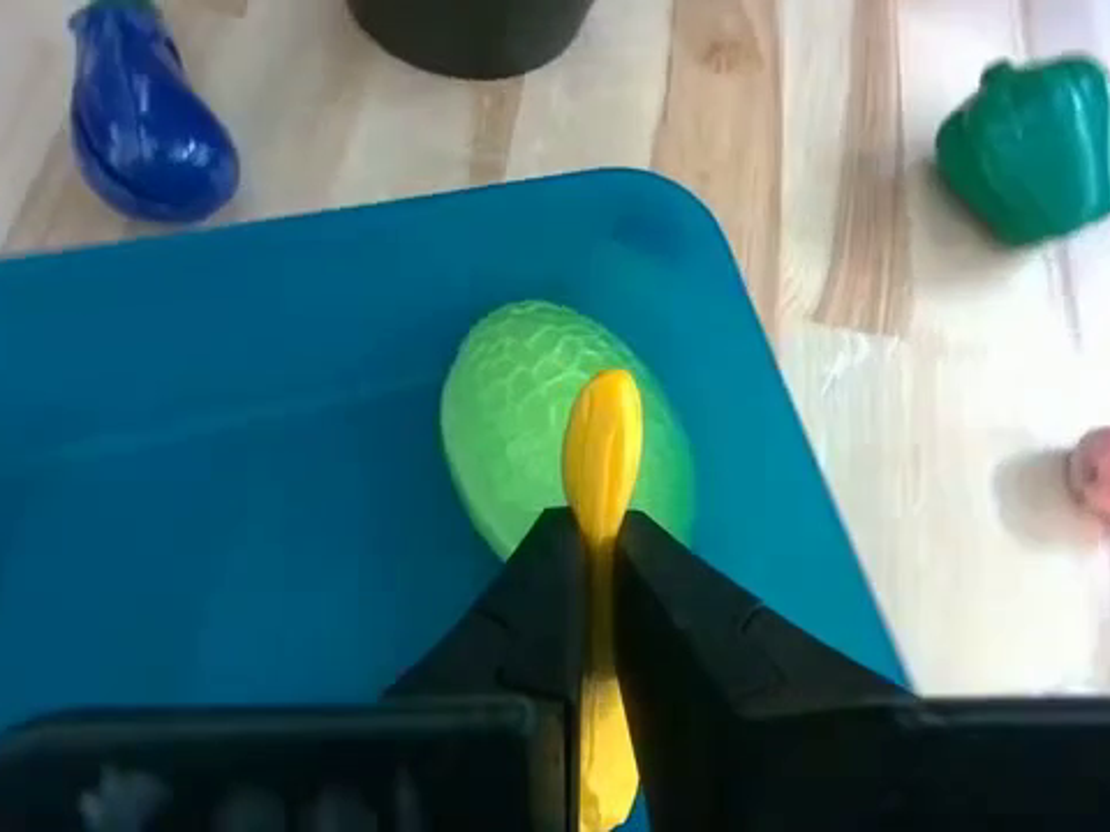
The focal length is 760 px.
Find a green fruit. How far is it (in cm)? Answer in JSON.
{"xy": [1030, 137], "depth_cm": 21.5}
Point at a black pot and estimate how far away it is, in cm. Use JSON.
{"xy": [468, 38], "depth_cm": 22.1}
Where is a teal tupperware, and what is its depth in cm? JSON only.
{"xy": [135, 518], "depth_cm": 17.3}
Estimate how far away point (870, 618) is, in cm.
12.2
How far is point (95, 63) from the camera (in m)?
0.185
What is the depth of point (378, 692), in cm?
16.6
